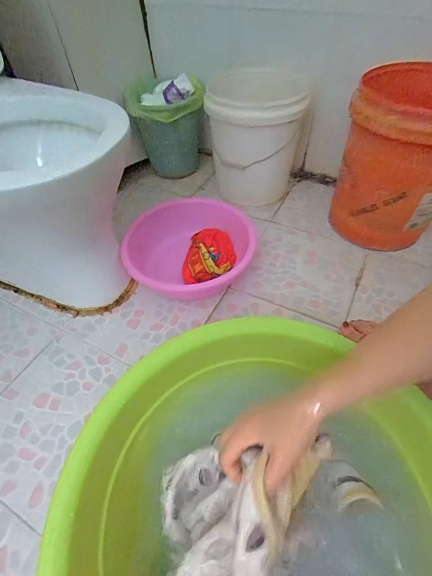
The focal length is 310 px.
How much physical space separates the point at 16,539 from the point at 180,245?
2.350 feet

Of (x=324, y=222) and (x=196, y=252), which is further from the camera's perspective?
(x=324, y=222)

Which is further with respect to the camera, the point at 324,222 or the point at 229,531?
the point at 324,222

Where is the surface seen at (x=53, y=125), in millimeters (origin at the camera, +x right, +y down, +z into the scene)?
(-315, -316, 596)

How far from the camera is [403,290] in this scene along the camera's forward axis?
76.6 cm

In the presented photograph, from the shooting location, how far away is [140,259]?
0.93m

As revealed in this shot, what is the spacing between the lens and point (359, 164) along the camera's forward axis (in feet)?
2.47

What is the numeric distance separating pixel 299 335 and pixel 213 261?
1.180 feet

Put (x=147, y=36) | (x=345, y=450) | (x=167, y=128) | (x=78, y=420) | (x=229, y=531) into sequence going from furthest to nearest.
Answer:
(x=167, y=128) → (x=147, y=36) → (x=78, y=420) → (x=345, y=450) → (x=229, y=531)

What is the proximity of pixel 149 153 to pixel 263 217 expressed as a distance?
45.6 cm

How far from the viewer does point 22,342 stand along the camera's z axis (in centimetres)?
69.9

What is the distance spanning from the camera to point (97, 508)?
381 mm

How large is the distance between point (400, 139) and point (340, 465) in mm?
624

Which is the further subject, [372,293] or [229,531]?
[372,293]

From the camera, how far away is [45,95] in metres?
0.57

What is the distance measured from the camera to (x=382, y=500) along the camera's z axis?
38.5cm

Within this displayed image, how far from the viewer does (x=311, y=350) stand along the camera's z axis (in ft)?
1.62

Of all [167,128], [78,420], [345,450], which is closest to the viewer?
[345,450]

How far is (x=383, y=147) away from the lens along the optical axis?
2.189 ft

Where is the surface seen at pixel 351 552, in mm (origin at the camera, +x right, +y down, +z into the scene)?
(157, 308, 357)

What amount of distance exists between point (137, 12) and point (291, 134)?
0.50m

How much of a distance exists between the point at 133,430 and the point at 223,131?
29.38 inches

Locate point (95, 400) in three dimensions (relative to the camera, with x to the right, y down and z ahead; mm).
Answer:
(-242, 226, 615)
